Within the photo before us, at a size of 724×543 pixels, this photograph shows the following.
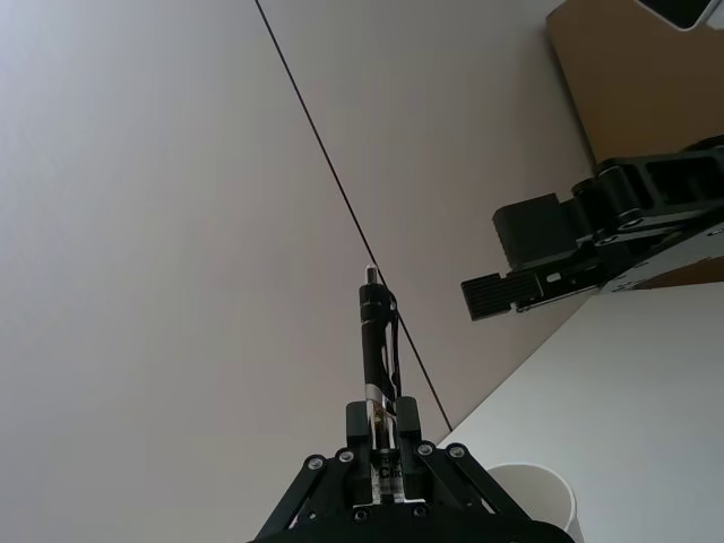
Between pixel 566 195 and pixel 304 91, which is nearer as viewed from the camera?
pixel 304 91

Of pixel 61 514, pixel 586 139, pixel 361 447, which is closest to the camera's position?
pixel 361 447

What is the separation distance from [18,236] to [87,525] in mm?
247

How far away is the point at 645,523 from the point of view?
1.181 feet

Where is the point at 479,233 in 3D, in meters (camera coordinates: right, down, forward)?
(0.177, -0.048, 0.684)

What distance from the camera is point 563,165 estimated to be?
843 mm

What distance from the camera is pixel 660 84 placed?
0.731 meters

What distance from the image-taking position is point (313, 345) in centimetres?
50.5

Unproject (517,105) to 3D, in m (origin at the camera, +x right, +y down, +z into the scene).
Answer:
(0.273, -0.282, 0.787)

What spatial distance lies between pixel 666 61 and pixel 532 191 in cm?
28.8

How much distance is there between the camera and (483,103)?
735 mm

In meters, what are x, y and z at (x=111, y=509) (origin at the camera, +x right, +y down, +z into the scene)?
(-0.215, 0.209, 0.376)

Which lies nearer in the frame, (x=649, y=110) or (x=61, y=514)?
(x=61, y=514)

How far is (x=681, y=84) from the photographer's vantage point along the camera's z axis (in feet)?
2.330

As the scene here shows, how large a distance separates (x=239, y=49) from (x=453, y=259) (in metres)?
0.388

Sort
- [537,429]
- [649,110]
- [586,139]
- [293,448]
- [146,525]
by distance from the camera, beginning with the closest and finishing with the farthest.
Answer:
1. [146,525]
2. [293,448]
3. [537,429]
4. [649,110]
5. [586,139]

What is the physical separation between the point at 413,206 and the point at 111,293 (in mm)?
384

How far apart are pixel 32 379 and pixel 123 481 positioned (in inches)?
4.56

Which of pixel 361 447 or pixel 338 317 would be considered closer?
pixel 361 447

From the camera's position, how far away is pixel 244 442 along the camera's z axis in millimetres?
446

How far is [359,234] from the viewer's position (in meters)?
0.563

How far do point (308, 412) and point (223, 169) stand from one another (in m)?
0.280

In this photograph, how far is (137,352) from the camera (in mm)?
406
